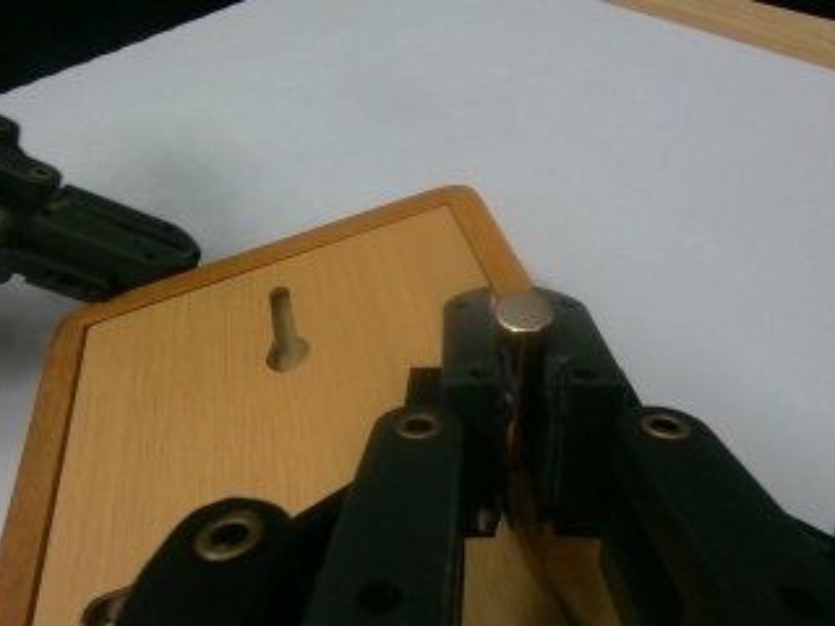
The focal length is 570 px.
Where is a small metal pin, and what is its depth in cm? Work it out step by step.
Position in the image: (525, 311)
Endpoints: (524, 293), (524, 413)
Apparent span = 413 − 293 = 120 px
Physical span ≈ 2.0 cm
Distance from the camera = focal length × physical span ÷ apparent span = 570 × 2.0 ÷ 120 = 9.5 cm
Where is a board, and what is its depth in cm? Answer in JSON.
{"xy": [241, 442], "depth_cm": 10.4}
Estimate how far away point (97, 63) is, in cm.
37.0
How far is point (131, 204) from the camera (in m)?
0.253
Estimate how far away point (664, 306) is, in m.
0.177
